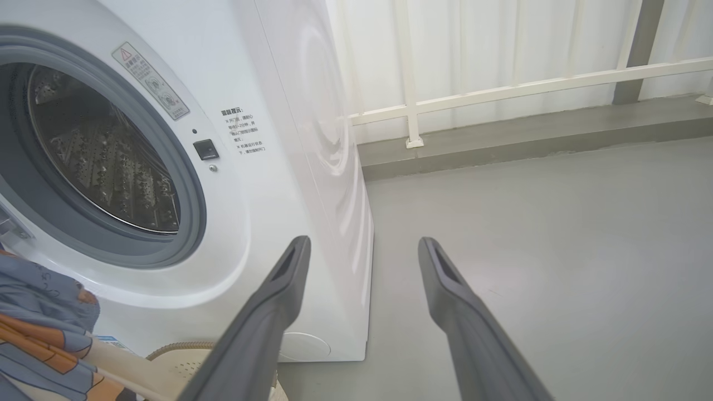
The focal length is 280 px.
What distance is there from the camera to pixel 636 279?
56.5 centimetres

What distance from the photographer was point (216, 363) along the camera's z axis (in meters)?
0.061

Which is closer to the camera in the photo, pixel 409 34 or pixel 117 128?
pixel 117 128

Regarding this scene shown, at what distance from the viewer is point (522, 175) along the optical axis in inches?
38.84

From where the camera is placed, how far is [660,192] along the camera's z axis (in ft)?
2.456

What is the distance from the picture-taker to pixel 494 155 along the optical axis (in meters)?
1.082

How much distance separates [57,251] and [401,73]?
1.188 meters

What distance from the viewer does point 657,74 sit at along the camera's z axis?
0.947m

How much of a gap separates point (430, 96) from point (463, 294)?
1.272m

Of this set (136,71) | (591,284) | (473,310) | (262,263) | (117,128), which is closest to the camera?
(473,310)

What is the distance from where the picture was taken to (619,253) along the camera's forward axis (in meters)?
0.627

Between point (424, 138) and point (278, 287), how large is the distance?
1.326m

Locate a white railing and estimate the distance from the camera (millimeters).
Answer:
(501, 92), 1092 millimeters

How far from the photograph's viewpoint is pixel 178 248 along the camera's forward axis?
1.353 feet

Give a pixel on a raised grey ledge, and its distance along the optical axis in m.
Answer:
(528, 134), 1.085 m

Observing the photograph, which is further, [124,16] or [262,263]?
[262,263]

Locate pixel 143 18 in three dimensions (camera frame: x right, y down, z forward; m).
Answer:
(-0.182, -0.175, 0.225)

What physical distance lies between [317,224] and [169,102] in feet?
0.684

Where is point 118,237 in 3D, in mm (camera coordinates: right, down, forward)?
(-421, 28, 477)
